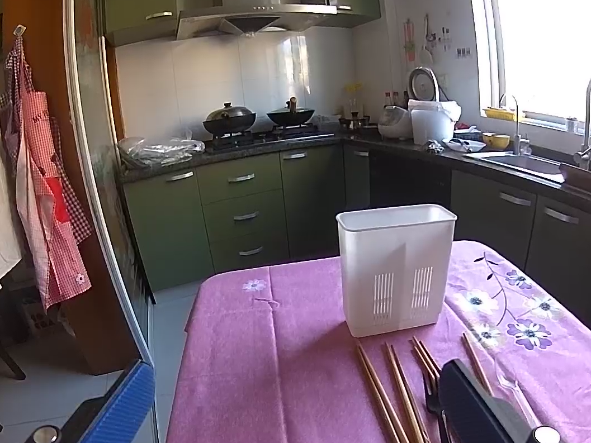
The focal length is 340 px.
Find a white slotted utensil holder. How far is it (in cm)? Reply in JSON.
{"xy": [397, 268], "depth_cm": 40.5}
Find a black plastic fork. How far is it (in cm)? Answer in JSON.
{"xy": [442, 433], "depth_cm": 29.6}
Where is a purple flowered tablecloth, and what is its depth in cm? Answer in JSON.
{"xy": [277, 433], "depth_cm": 32.7}
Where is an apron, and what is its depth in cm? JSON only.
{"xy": [48, 193], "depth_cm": 93.8}
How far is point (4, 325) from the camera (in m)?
1.554
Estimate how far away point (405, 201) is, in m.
1.554
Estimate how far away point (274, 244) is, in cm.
207.4
